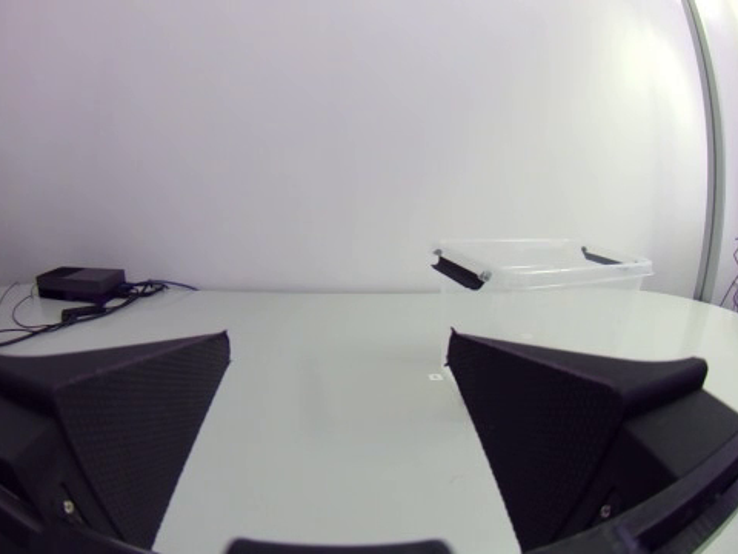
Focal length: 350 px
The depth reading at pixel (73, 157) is 24.9 inches.
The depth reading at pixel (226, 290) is 30.8 inches.
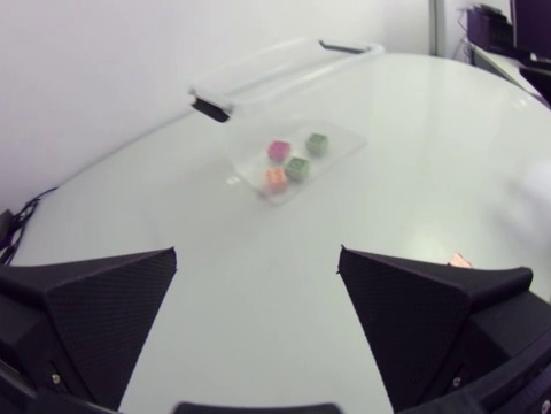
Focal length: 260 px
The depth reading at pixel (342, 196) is 15.1 inches.
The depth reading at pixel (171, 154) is 21.9 inches.
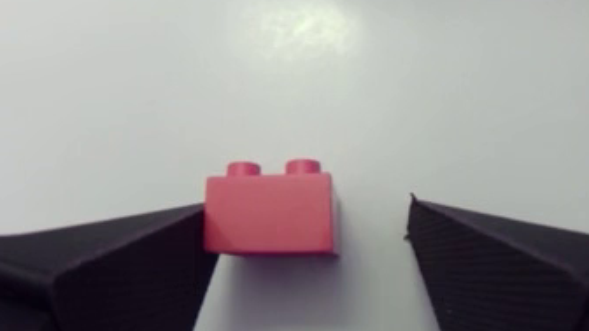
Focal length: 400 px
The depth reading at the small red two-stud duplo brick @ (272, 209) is 3.8 inches.
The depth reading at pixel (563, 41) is 4.8 inches.
